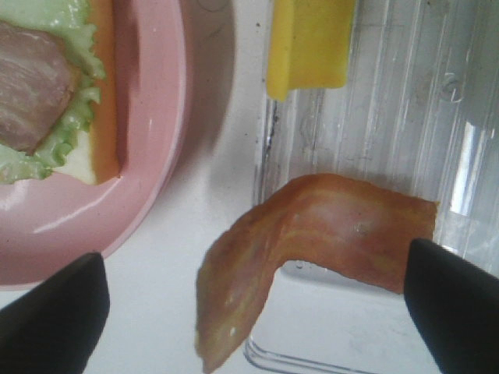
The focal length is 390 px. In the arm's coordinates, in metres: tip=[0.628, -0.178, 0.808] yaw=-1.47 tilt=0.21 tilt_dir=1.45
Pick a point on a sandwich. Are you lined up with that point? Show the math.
Sandwich: pixel (58, 89)
Spot straight below the gripper: (250, 273)
Offset right in the picture ≈ -0.081 m
Offset up in the picture ≈ 0.048 m
Picture right, in the arm's axes = (cos(yaw), sin(yaw)) = (cos(-1.47), sin(-1.47)) = (0.101, -0.995)
Picture up, in the arm's axes = (-sin(yaw), cos(yaw)) = (0.995, 0.101)
Move = offset right * picture right + offset up * picture up = -0.081 * (0.101, -0.995) + 0.048 * (0.995, 0.101) = (0.040, 0.085) m
New position = tip + move = (0.628, -0.178) + (0.040, 0.085) = (0.668, -0.093) m
Length of the move = sqrt(0.040^2 + 0.085^2) = 0.094 m
Lined up (within 0.02 m)? 0.094 >= 0.02, so no
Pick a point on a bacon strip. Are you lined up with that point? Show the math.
Bacon strip: pixel (348, 226)
Spot straight below the gripper: (250, 273)
Offset right in the picture ≈ 0.032 m
Offset up in the picture ≈ -0.001 m
Picture right, in the arm's axes = (cos(yaw), sin(yaw)) = (cos(-1.47), sin(-1.47)) = (0.101, -0.995)
Picture up, in the arm's axes = (-sin(yaw), cos(yaw)) = (0.995, 0.101)
Move = offset right * picture right + offset up * picture up = 0.032 * (0.101, -0.995) + (-0.001) * (0.995, 0.101) = (0.002, -0.032) m
New position = tip + move = (0.628, -0.178) + (0.002, -0.032) = (0.630, -0.210) m
Length of the move = sqrt(0.002^2 + (-0.032)^2) = 0.032 m
Lined up (within 0.02 m)? 0.032 >= 0.02, so no
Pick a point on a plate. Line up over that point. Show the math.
Plate: pixel (56, 218)
Spot straight below the gripper: (250, 273)
Offset right in the picture ≈ -0.106 m
Offset up in the picture ≈ -0.016 m (measured parallel to the ground, though from here the point appears above the landing spot)
Picture right, in the arm's axes = (cos(yaw), sin(yaw)) = (cos(-1.47), sin(-1.47)) = (0.101, -0.995)
Picture up, in the arm's axes = (-sin(yaw), cos(yaw)) = (0.995, 0.101)
Move = offset right * picture right + offset up * picture up = -0.106 * (0.101, -0.995) + (-0.016) * (0.995, 0.101) = (-0.027, 0.104) m
New position = tip + move = (0.628, -0.178) + (-0.027, 0.104) = (0.601, -0.074) m
Length of the move = sqrt((-0.027)^2 + 0.104^2) = 0.107 m
Lined up before moving (within 0.02 m)? 0.107 >= 0.02, so no
